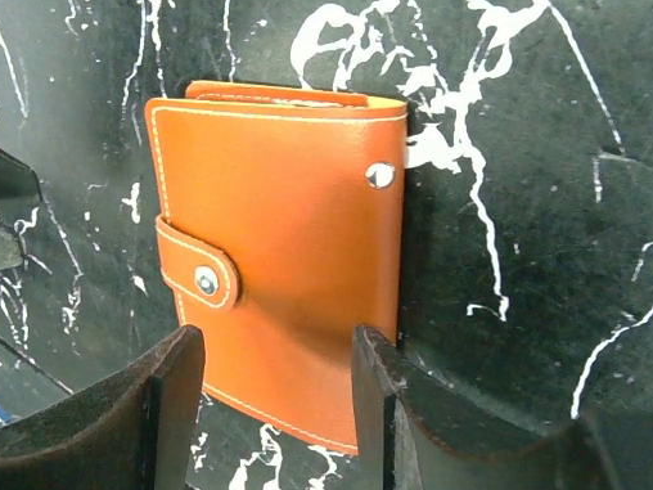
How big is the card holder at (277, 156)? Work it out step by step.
Actual size ~ 10.6 cm
Edge pixels: (259, 418), (278, 88)
Size in the image = sqrt((278 - 259)**2 + (418 - 88)**2) = 331 px
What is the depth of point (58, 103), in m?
0.207
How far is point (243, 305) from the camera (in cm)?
17.0
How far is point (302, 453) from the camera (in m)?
0.208
